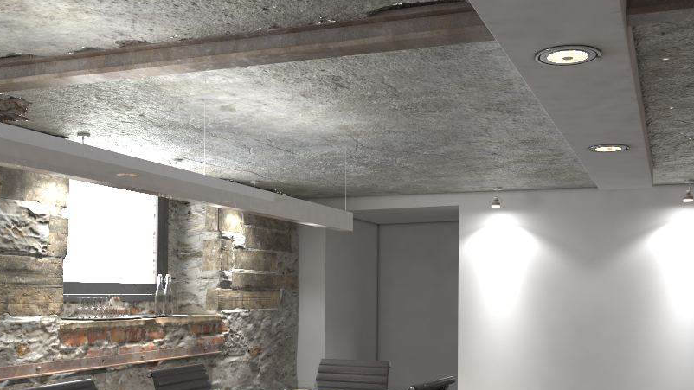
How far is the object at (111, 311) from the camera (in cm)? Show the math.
Edge pixels: (96, 310), (129, 310)
Actual size ≈ 21.3 cm
Size in the image = 129 - 96 = 33 px
Focal length ≈ 770 px
Distance from the camera = focal length · actual size / size in the image = 770 · 21.3 / 33 = 497.0 cm
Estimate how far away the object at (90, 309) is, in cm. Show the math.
Edge pixels: (76, 313), (107, 313)
Actual size ≈ 20.1 cm
Size in the image = 107 - 76 = 31 px
Distance from the camera = focal length · actual size / size in the image = 770 · 20.1 / 31 = 499.3 cm
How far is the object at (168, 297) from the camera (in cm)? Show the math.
Edge pixels: (169, 274), (168, 315)
Actual size ≈ 29.6 cm
Size in the image = √((169 - 168)² + (315 - 274)²) = 41 px
Distance from the camera = focal length · actual size / size in the image = 770 · 29.6 / 41 = 555.9 cm
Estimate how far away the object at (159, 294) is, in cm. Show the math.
Edge pixels: (159, 274), (159, 315)
Actual size ≈ 29.7 cm
Size in the image = 315 - 274 = 41 px
Distance from the camera = focal length · actual size / size in the image = 770 · 29.7 / 41 = 557.8 cm
